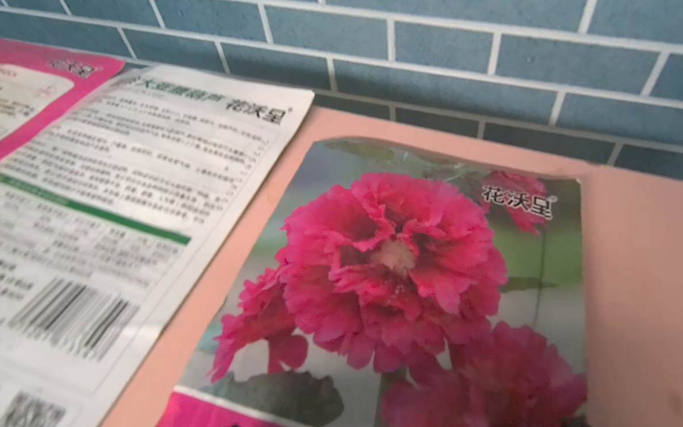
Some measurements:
hey which is further back, the surface at (539, 121) or the surface at (516, 306) -> The surface at (539, 121).
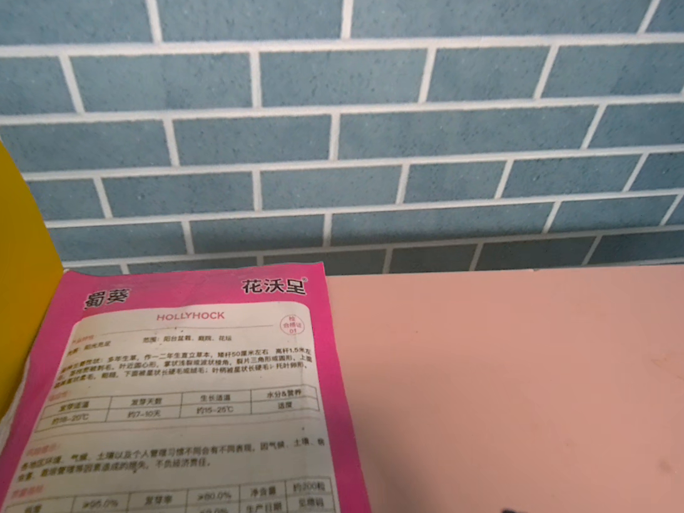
hey which is further back, the surface at (417, 423) or the surface at (477, 44) -> The surface at (477, 44).
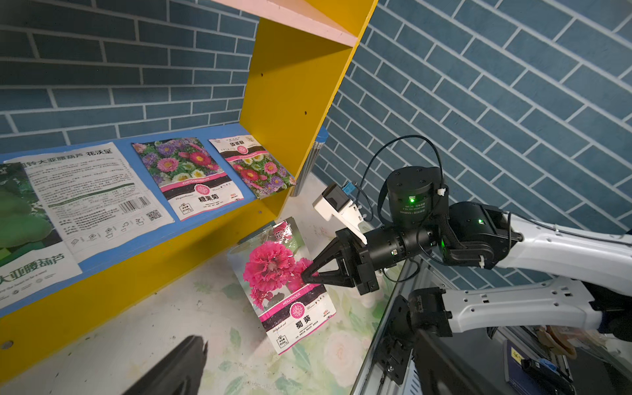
hey which is further back, the surface at (61, 228) or the surface at (291, 339) -> The surface at (291, 339).
